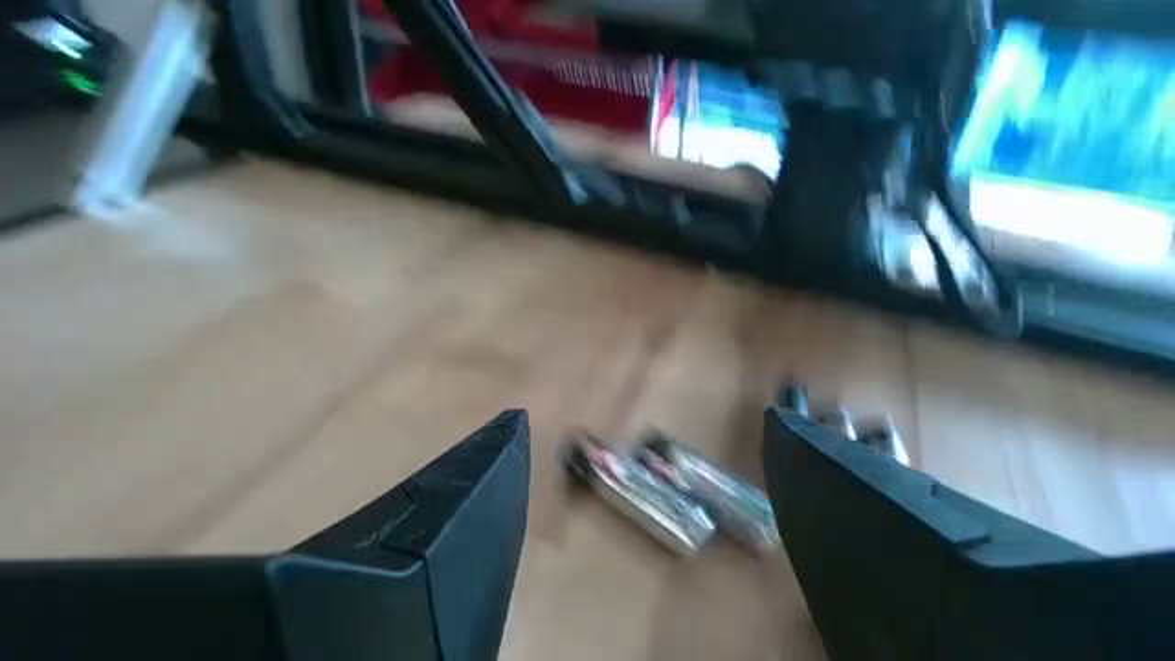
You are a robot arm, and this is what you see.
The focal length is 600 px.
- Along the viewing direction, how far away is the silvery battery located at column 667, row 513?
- Its depth is about 170 millimeters.
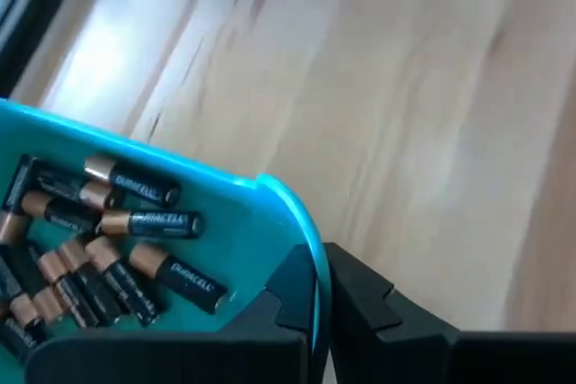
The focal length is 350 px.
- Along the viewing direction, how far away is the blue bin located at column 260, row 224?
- Its depth is about 157 millimeters.
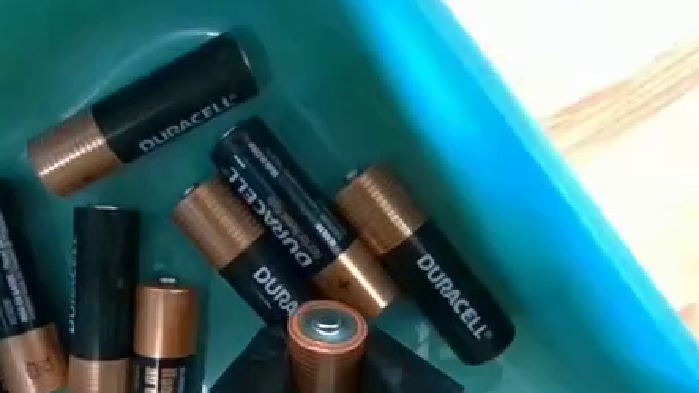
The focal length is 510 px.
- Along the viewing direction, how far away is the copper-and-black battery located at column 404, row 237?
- Its depth is about 104 millimeters.
